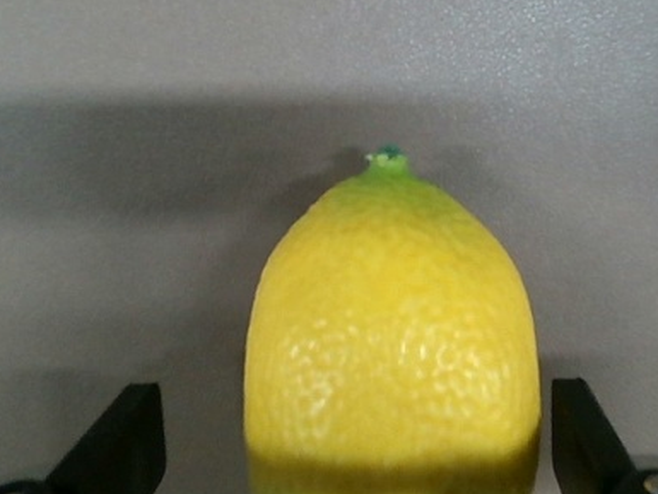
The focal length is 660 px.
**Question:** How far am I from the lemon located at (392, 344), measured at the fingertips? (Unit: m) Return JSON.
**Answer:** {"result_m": 0.058}

